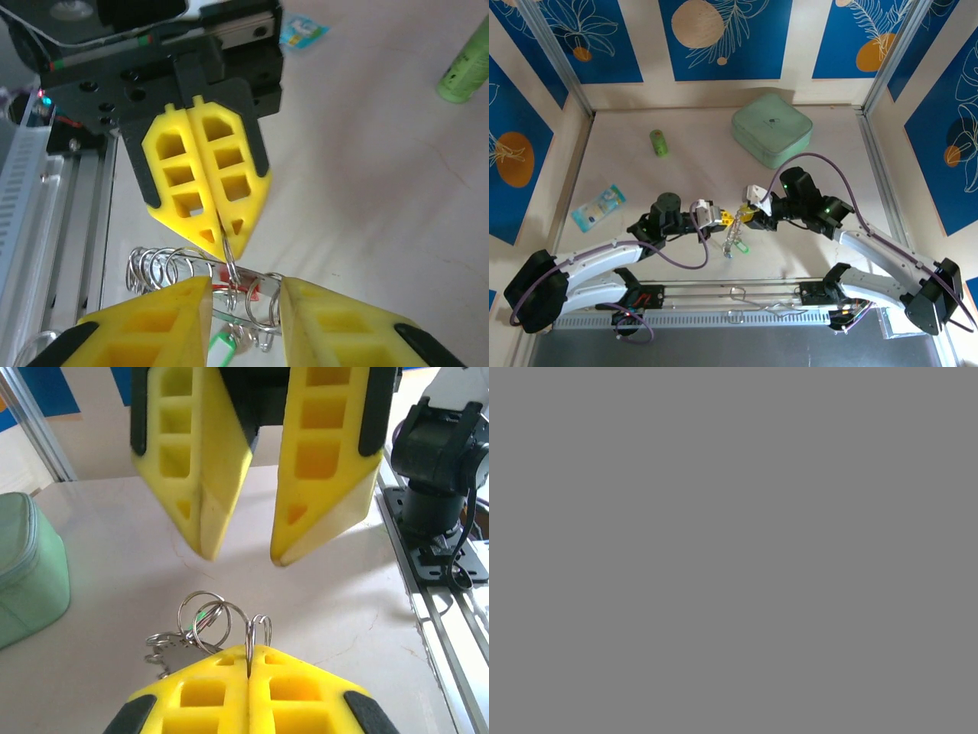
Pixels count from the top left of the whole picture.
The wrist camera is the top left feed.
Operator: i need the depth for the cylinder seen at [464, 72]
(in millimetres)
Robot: 401 millimetres
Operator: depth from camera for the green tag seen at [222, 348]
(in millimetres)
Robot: 261 millimetres
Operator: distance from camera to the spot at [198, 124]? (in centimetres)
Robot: 11.5 centimetres
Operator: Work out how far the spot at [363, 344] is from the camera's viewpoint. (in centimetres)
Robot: 5.8 centimetres
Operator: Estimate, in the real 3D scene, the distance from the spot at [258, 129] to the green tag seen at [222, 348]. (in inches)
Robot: 8.7 inches
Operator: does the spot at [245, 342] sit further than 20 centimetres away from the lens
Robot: yes
